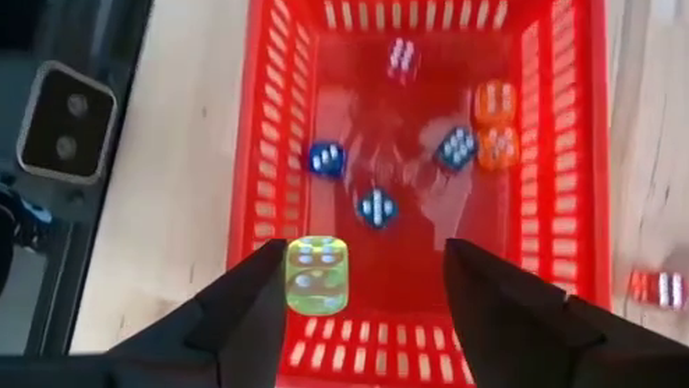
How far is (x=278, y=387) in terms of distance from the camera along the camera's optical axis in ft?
0.46

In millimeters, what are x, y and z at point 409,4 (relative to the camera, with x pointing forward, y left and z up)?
(184, -27, 78)

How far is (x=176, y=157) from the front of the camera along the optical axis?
0.692ft

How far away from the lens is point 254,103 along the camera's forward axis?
14.9 centimetres

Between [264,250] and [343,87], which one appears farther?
[343,87]

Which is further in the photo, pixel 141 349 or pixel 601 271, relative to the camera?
pixel 601 271

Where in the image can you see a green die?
(317, 274)

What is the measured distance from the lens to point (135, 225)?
0.688 ft

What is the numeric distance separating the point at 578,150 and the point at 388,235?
0.264 ft

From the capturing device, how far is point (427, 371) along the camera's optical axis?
14.8cm

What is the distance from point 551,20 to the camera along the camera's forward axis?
0.16 meters

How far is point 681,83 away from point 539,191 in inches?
3.34

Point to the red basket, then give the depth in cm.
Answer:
[572,136], 14.8 cm

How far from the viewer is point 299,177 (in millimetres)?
192

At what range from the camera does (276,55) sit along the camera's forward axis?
166 millimetres

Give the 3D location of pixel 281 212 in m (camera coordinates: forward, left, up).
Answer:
(0.175, 0.025, -0.007)

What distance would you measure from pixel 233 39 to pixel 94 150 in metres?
0.08

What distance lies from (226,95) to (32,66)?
78 mm

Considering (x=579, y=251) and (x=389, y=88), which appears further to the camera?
(x=389, y=88)
